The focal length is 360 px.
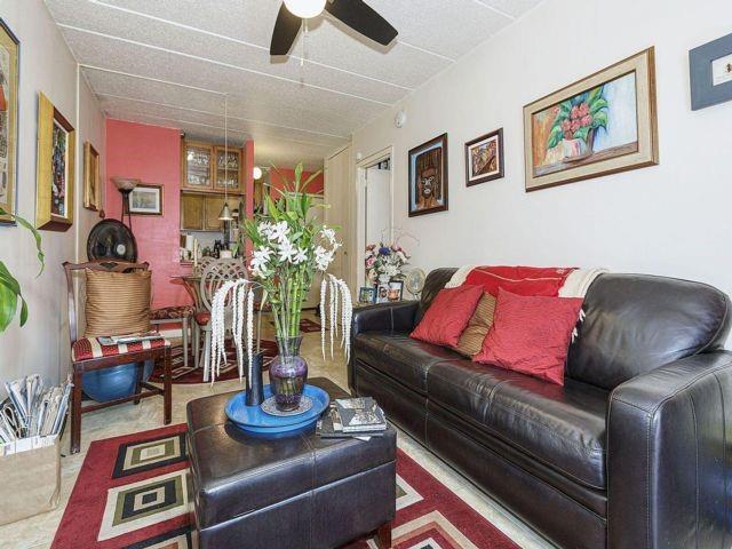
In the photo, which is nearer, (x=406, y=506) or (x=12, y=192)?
(x=406, y=506)

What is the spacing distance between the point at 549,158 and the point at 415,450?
191 cm

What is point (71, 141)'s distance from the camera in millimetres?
2855

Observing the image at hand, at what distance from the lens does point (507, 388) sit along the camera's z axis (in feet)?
4.80

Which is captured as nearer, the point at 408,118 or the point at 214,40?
the point at 214,40

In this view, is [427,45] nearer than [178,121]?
Yes

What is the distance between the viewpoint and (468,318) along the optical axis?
84.3 inches

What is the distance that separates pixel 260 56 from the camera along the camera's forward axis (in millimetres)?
2926

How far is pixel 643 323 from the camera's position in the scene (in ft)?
4.94

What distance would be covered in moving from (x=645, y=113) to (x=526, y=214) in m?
0.81

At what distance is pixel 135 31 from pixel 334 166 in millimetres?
3023

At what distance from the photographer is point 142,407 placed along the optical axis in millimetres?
2504

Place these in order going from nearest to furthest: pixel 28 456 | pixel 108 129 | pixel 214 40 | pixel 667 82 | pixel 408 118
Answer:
pixel 28 456, pixel 667 82, pixel 214 40, pixel 408 118, pixel 108 129

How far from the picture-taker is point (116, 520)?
4.68ft

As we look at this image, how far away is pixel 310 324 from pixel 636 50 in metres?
4.57

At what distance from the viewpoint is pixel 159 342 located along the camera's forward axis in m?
2.24

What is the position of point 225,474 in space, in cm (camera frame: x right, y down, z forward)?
(-39, 56, 101)

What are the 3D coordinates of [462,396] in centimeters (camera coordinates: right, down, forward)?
(42, 53, 158)

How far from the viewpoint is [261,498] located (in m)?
1.03

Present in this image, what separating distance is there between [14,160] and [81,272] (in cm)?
129

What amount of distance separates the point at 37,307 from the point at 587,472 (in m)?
2.88

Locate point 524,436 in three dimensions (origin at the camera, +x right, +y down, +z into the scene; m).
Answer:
(0.57, 0.58, 1.29)

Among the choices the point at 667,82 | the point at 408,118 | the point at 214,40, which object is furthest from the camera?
the point at 408,118
